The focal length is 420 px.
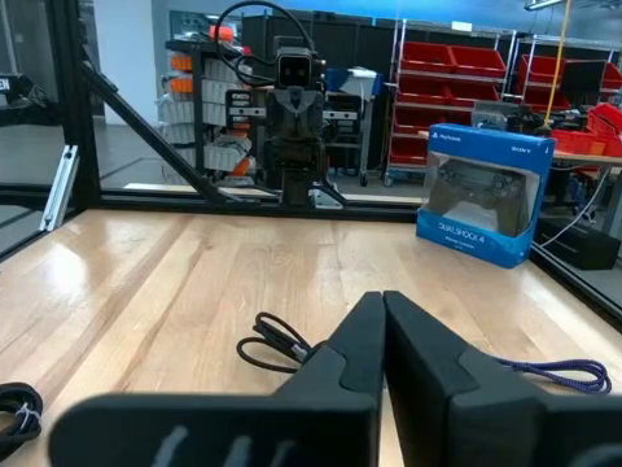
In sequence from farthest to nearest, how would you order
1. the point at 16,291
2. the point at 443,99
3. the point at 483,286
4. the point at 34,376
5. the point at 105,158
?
1. the point at 105,158
2. the point at 443,99
3. the point at 483,286
4. the point at 16,291
5. the point at 34,376

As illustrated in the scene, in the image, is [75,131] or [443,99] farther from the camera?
[443,99]

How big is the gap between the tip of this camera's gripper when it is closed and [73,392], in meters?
0.314

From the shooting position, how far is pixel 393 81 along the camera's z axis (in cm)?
425.5

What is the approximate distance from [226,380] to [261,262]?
0.237 metres

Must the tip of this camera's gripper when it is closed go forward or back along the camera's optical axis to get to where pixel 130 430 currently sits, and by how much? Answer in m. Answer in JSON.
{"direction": "back", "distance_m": 0.072}

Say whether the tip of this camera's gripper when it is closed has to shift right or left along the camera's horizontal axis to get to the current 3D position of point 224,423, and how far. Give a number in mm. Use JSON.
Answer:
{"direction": "left", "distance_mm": 25}

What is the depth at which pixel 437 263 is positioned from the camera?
595 millimetres

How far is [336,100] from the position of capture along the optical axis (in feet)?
13.461

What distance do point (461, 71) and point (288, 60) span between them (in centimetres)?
411.3

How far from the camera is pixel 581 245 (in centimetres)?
261.9

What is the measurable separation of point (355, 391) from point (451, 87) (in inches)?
182.74

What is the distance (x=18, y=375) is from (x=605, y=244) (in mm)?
3114

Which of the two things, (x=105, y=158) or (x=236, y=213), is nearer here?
(x=236, y=213)

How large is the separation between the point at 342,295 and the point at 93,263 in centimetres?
31.6

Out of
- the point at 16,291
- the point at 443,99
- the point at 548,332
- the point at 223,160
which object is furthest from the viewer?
the point at 443,99

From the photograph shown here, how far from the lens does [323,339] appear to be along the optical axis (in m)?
0.409

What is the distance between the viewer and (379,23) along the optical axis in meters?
4.287

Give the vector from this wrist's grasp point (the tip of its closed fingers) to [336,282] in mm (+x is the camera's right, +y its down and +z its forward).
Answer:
(15, 42, 418)

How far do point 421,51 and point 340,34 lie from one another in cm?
85.4

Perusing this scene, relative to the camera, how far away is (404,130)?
4.299 metres

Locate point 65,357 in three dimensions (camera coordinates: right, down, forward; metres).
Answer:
(-0.209, 0.106, 0.369)

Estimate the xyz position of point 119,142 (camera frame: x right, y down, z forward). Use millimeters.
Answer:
(-2382, -1145, 5394)

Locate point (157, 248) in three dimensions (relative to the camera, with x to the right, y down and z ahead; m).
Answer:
(-0.214, 0.021, 0.602)

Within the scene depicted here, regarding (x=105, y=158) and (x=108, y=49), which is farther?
(x=108, y=49)

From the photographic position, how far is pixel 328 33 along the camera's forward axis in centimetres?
430.3

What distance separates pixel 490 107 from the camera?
9.815 feet
